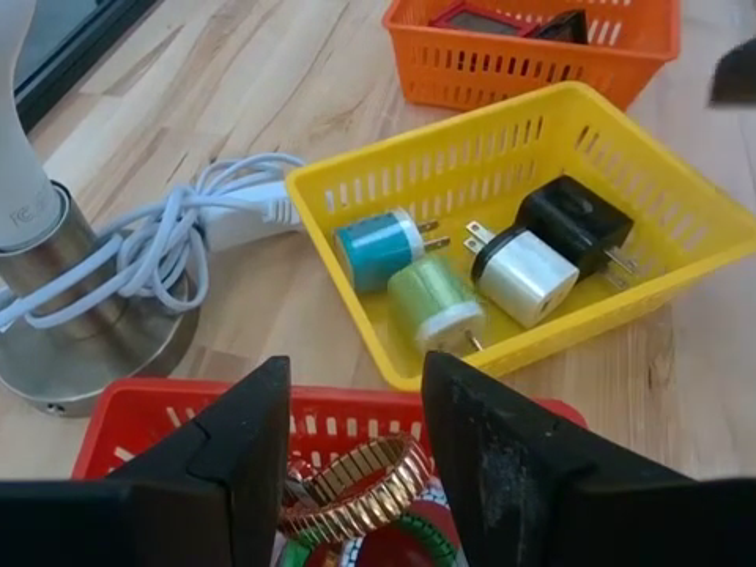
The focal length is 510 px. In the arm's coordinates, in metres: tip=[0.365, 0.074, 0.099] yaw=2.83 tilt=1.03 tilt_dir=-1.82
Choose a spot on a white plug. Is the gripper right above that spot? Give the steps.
White plug: pixel (525, 276)
Going straight down, the gripper lands at: (373, 516)
Offset right in the picture ≈ 0.070 m
Offset up in the picture ≈ 0.086 m
Picture right, in the arm's axes = (cos(yaw), sin(yaw)) = (cos(2.83), sin(2.83)) = (-0.952, 0.307)
Picture up, in the arm's axes = (-sin(yaw), cos(yaw)) = (-0.307, -0.952)
Move = offset right × picture right + offset up × picture up = 0.070 × (-0.952, 0.307) + 0.086 × (-0.307, -0.952) = (-0.093, -0.060) m
Goal = tip + move = (0.365, 0.074) + (-0.093, -0.060) = (0.272, 0.014) m
Length of the move = √((-0.093)² + (-0.060)²) = 0.111 m
Lined up (within 0.02 m)? 0.111 ≥ 0.02, so no
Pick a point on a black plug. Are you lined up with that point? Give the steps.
Black plug: pixel (577, 224)
Going straight down, the gripper lands at: (373, 516)
Offset right in the picture ≈ 0.098 m
Offset up in the picture ≈ 0.109 m
Picture right, in the arm's axes = (cos(yaw), sin(yaw)) = (cos(2.83), sin(2.83)) = (-0.952, 0.307)
Picture up, in the arm's axes = (-sin(yaw), cos(yaw)) = (-0.307, -0.952)
Move = offset right × picture right + offset up × picture up = 0.098 × (-0.952, 0.307) + 0.109 × (-0.307, -0.952) = (-0.127, -0.074) m
Goal = tip + move = (0.365, 0.074) + (-0.127, -0.074) = (0.238, 0.000) m
Length of the move = √((-0.127)² + (-0.074)²) = 0.147 m
Lined up (within 0.02 m)? 0.147 ≥ 0.02, so no
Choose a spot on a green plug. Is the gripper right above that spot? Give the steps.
Green plug: pixel (429, 300)
Going straight down, the gripper lands at: (373, 516)
Offset right in the picture ≈ 0.028 m
Offset up in the picture ≈ 0.072 m
Picture right, in the arm's axes = (cos(yaw), sin(yaw)) = (cos(2.83), sin(2.83)) = (-0.952, 0.307)
Picture up, in the arm's axes = (-sin(yaw), cos(yaw)) = (-0.307, -0.952)
Move = offset right × picture right + offset up × picture up = 0.028 × (-0.952, 0.307) + 0.072 × (-0.307, -0.952) = (-0.049, -0.060) m
Goal = tip + move = (0.365, 0.074) + (-0.049, -0.060) = (0.316, 0.014) m
Length of the move = √((-0.049)² + (-0.060)²) = 0.077 m
Lined up (within 0.02 m)? 0.077 ≥ 0.02, so no
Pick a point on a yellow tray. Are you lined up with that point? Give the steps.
Yellow tray: pixel (690, 213)
Going straight down, the gripper lands at: (373, 516)
Offset right in the picture ≈ 0.140 m
Offset up in the picture ≈ 0.102 m
Picture right, in the arm's axes = (cos(yaw), sin(yaw)) = (cos(2.83), sin(2.83)) = (-0.952, 0.307)
Picture up, in the arm's axes = (-sin(yaw), cos(yaw)) = (-0.307, -0.952)
Move = offset right × picture right + offset up × picture up = 0.140 × (-0.952, 0.307) + 0.102 × (-0.307, -0.952) = (-0.165, -0.054) m
Goal = tip + move = (0.365, 0.074) + (-0.165, -0.054) = (0.200, 0.020) m
Length of the move = √((-0.165)² + (-0.054)²) = 0.174 m
Lined up (within 0.02 m)? 0.174 ≥ 0.02, so no
